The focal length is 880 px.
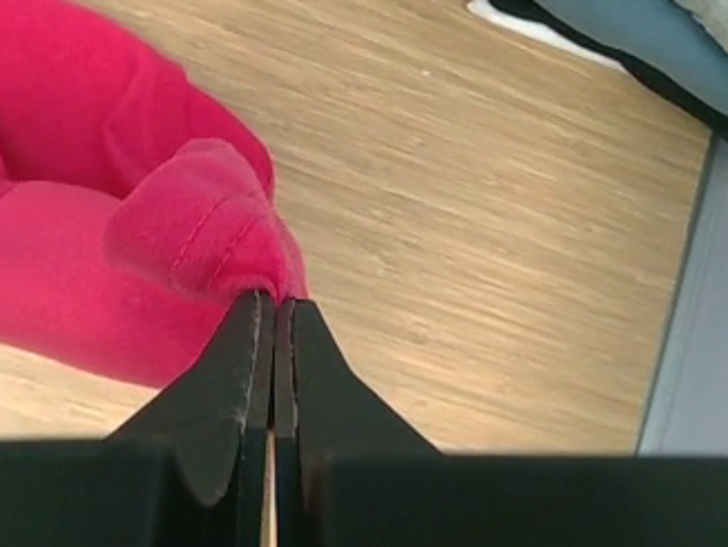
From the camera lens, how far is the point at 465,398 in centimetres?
48.7

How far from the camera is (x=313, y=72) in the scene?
45.8cm

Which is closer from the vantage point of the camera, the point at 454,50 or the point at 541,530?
the point at 541,530

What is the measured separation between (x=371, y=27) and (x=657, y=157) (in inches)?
7.44

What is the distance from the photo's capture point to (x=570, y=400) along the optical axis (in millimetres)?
508

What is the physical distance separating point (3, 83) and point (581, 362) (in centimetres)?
34.3

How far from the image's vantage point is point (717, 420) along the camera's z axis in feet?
1.695

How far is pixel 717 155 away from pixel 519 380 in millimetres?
188

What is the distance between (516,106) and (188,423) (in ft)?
1.427

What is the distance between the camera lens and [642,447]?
20.69 inches

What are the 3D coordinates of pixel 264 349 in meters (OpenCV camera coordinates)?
(-0.013, 0.010, 0.114)

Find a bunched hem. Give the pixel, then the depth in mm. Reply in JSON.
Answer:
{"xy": [211, 222], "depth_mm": 159}

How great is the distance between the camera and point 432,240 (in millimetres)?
481

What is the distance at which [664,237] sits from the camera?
52.8 cm

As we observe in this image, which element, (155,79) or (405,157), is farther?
(405,157)

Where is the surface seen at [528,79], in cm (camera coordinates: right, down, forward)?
(9.3, -11.1, 49.9)

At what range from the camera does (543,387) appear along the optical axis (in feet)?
1.650
